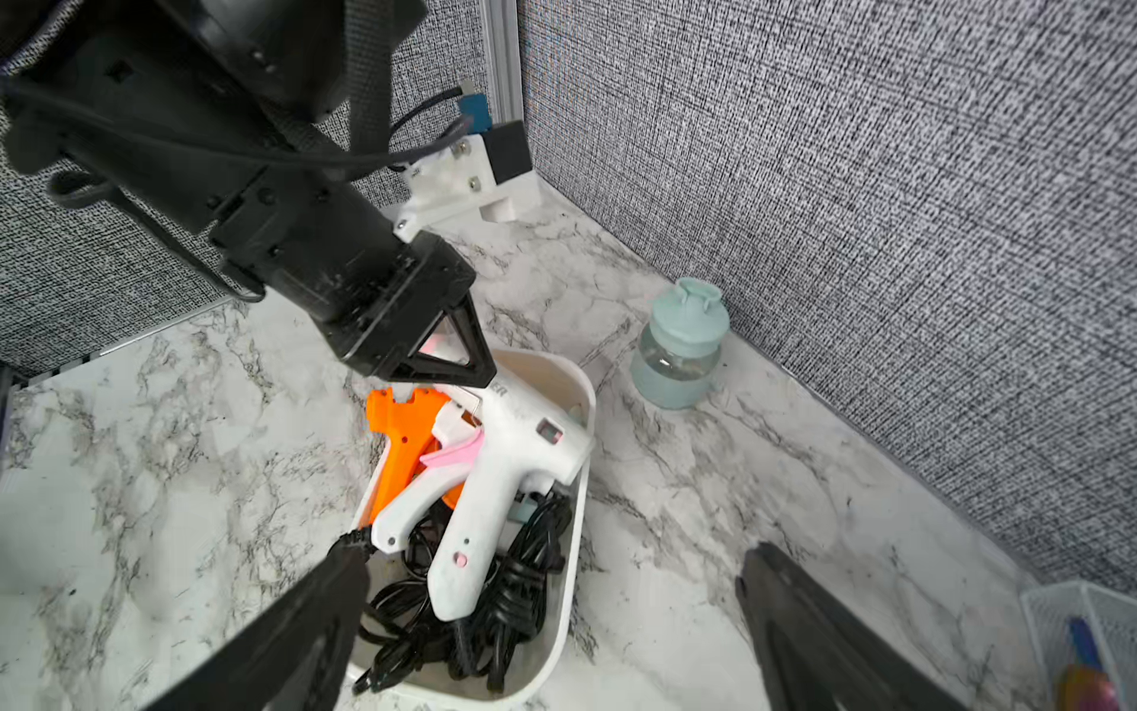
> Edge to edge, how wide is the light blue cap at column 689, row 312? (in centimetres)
6 cm.
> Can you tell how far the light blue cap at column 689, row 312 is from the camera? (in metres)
0.35 m.
